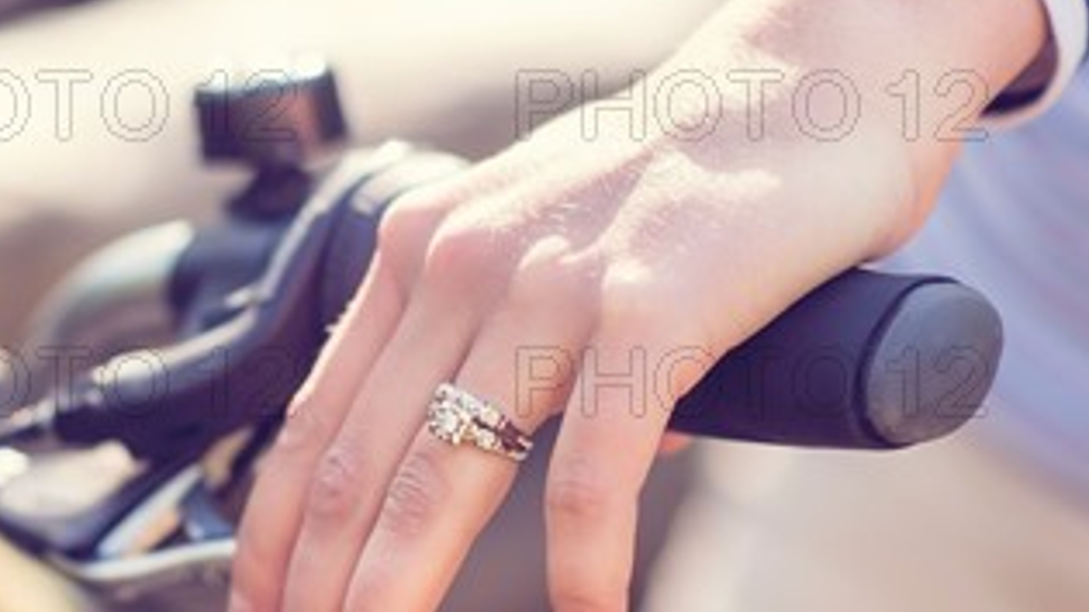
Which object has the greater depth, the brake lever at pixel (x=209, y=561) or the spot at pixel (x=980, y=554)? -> spot at pixel (x=980, y=554)
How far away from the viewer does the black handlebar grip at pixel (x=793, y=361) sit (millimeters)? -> 535
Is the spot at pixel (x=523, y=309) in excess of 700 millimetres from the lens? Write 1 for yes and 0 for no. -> 0
